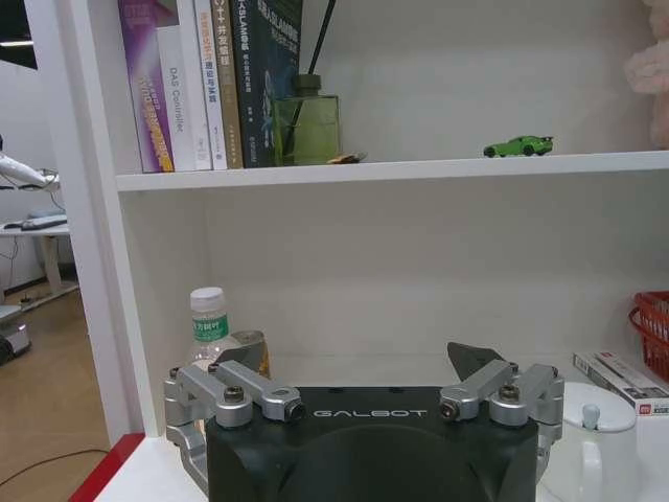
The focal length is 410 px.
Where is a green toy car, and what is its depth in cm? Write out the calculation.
Pixel: (518, 145)
Edge pixels: (484, 148), (552, 144)
Size in pixels = √((552 − 484)² + (148 − 144)²) = 68 px
Physical size ≈ 8.1 cm
Depth = focal length × physical size / size in pixels = 410 × 8.1 / 68 = 48.8 cm
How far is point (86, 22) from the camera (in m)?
0.435
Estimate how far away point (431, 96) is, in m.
0.649
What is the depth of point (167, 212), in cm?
59.2
